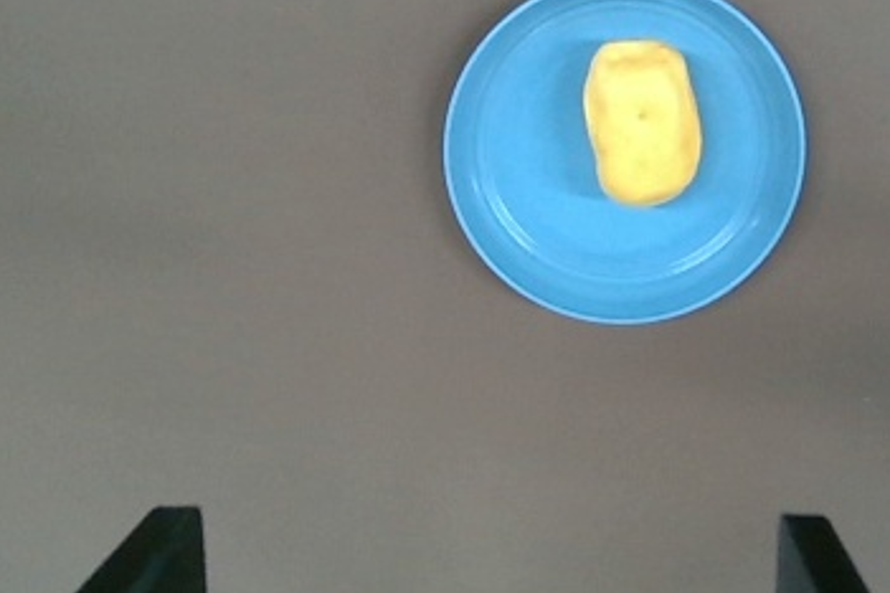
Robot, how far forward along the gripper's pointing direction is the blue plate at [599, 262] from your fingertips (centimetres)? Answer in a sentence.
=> Looking down the gripper's axis, the fingertips are behind the blue plate at [599, 262] by 41 centimetres.
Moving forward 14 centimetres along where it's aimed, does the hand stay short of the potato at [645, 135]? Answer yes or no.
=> Yes
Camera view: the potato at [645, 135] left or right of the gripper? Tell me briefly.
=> The potato at [645, 135] is positioned to the gripper's right.
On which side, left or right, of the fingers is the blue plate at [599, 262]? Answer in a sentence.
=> To center on the blue plate at [599, 262], the arm must translate right.
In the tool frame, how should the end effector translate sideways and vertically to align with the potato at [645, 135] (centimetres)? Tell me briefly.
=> Move 6 centimetres to the right and 4 centimetres up.
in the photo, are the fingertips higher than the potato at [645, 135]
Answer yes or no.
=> No.
